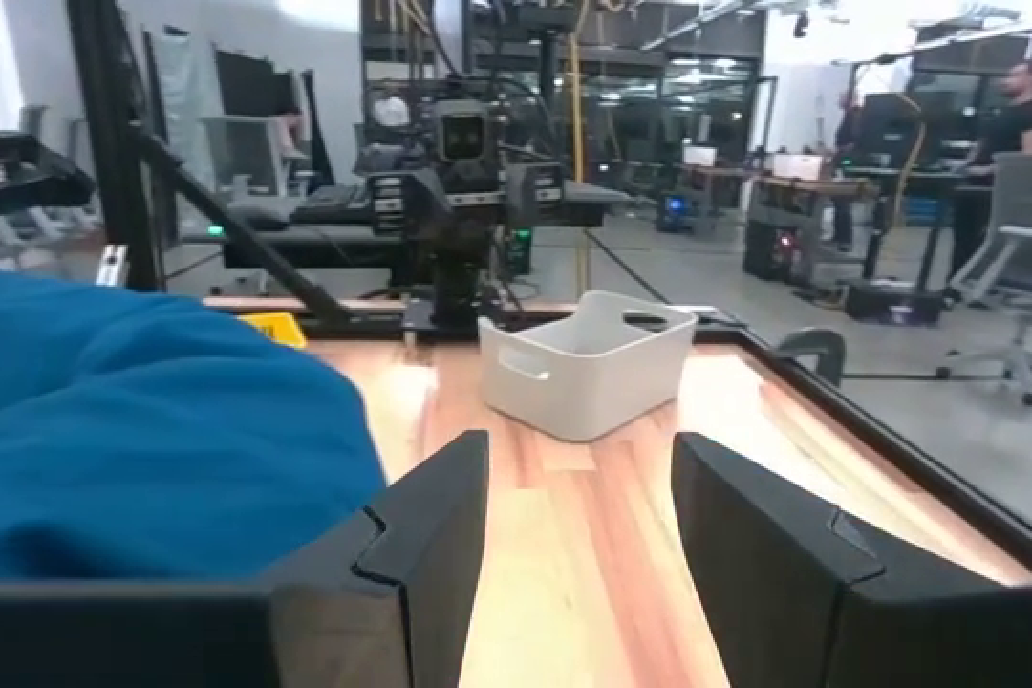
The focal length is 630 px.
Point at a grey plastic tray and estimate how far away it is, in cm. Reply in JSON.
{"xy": [587, 360], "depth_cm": 48.5}
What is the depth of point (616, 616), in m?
0.33
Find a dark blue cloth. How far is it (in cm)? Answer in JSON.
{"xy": [121, 421], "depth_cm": 13.3}
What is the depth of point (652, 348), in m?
0.55
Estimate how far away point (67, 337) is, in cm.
22.2
